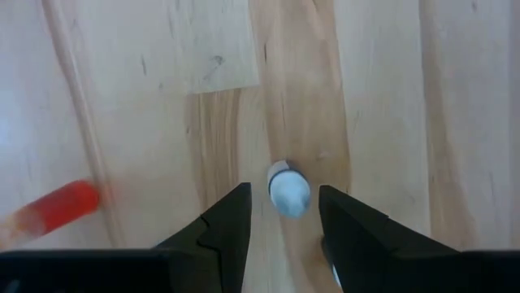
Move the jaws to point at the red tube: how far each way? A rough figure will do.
Left 108 mm / down 13 mm.
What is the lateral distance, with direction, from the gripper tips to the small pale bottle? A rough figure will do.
Right 1 mm.
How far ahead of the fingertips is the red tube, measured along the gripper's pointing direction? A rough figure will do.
10 mm.
